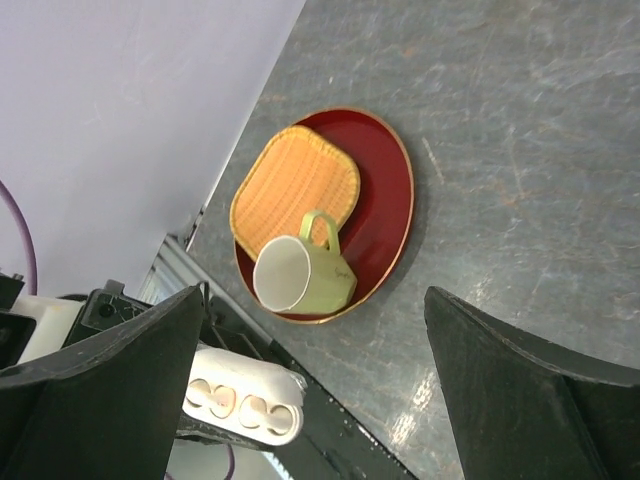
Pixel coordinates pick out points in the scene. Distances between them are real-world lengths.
Straight-line distance, the point at (240, 214) to the point at (353, 407): 0.327 m.
The point at (219, 358) has a depth from the camera of 0.198 m.
The 3D distance between the point at (437, 313) and the point at (219, 358) comes to 0.117 m.
The camera is separated from the point at (240, 214) by 0.614 m.
Relative to the camera, the point at (353, 407) sits at a depth of 0.463 m.
